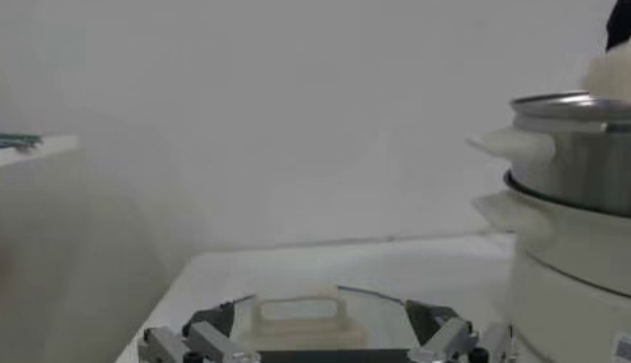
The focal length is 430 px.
### What's the depth to the surface at (525, 142)? A rough figure will do.
14 inches.

### How much distance separates the camera from the surface at (568, 62)? A rough figure will do.
25 inches.

### Is the gap between the camera and the surface at (534, 32) smaller than 20 inches? (Y/N)
N.

### Which of these is closer to the viewer: the surface at (414, 199) or the surface at (580, 159)?
The surface at (580, 159).

### If I'm looking through this camera, how far away is the surface at (464, 250)? A rough figure will do.
25 inches.

